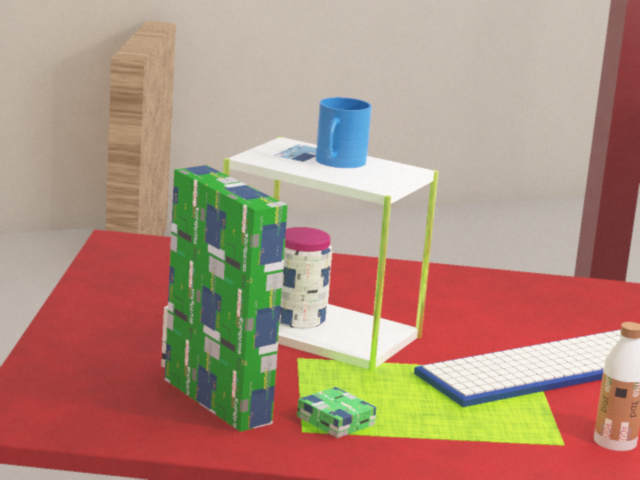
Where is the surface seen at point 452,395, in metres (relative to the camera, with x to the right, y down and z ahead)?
(0.197, 0.231, 2.432)

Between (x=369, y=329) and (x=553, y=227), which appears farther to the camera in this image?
(x=553, y=227)

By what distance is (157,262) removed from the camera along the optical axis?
2903mm

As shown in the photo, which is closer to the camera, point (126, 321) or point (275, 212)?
point (275, 212)

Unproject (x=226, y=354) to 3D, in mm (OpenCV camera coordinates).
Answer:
(-131, 160, 2284)

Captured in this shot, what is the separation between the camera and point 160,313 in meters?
2.678

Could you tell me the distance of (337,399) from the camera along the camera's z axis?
2.340 meters

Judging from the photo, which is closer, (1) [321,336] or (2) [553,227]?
(1) [321,336]

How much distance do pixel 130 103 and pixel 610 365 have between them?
237.8cm

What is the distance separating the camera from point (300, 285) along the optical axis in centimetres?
258.8

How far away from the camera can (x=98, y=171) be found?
4.977 m

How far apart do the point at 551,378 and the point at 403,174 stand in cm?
38.8

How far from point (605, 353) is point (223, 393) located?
2.186ft

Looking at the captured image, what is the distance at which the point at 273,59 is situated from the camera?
5.088 meters

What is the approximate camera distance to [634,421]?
2309 mm

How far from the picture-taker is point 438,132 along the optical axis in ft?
17.775

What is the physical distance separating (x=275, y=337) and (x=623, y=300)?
86.6 cm
